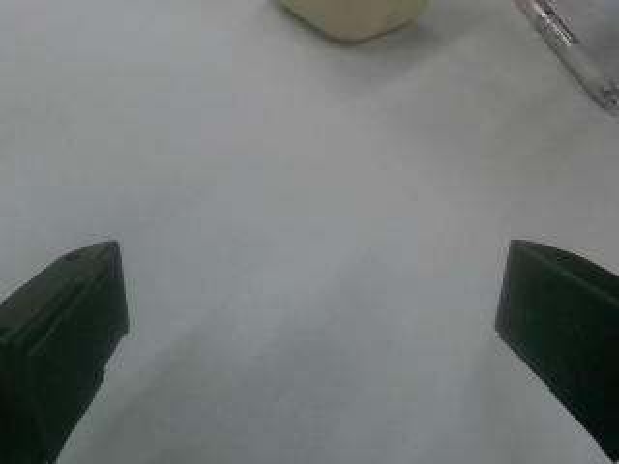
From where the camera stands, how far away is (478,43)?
268 millimetres

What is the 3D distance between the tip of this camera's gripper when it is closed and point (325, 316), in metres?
0.030

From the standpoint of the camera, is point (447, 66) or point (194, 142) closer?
point (194, 142)

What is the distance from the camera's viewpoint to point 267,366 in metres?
0.121

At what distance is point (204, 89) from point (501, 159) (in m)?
0.142

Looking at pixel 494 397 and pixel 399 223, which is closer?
pixel 494 397

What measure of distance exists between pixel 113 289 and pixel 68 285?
0.014 meters

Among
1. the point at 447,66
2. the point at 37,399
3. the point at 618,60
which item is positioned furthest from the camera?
the point at 618,60

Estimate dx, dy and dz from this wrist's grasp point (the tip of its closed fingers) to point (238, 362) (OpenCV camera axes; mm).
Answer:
(-20, 31, 7)

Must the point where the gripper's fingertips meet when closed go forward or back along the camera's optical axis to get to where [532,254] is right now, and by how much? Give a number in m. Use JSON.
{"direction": "back", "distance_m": 0.025}

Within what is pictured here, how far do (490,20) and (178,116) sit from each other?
230mm

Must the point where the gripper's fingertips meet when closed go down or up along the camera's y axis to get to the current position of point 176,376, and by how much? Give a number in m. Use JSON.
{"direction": "down", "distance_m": 0.034}

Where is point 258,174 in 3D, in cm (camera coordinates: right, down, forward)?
(-2.1, -2.3, 16.7)

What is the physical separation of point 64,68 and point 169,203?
0.099 meters

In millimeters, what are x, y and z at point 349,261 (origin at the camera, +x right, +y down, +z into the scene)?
(14, 11, 149)

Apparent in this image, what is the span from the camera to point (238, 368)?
119 mm

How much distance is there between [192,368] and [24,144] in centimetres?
11.5

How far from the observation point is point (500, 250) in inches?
6.52

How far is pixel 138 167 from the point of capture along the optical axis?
158 mm

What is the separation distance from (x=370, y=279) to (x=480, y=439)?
56 millimetres

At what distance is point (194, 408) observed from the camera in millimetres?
110

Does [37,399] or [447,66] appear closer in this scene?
[37,399]

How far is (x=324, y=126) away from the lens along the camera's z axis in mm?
192

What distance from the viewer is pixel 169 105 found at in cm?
18.3

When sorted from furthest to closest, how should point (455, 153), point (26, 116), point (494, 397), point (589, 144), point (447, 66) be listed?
point (447, 66) > point (589, 144) > point (455, 153) > point (26, 116) > point (494, 397)

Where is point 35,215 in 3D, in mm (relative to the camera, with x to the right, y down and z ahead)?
(-95, -6, 136)

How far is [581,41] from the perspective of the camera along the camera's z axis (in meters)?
0.293
